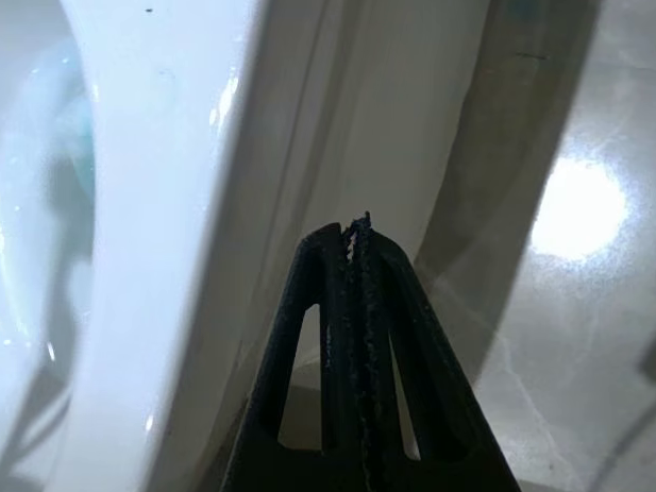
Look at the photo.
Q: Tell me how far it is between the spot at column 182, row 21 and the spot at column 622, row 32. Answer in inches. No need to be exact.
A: 18
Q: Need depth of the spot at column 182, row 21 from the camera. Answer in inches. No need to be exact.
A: 9
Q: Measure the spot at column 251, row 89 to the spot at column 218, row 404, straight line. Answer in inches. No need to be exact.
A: 4
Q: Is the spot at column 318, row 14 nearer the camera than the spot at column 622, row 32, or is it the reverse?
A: spot at column 318, row 14
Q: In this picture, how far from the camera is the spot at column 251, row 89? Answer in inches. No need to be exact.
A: 9
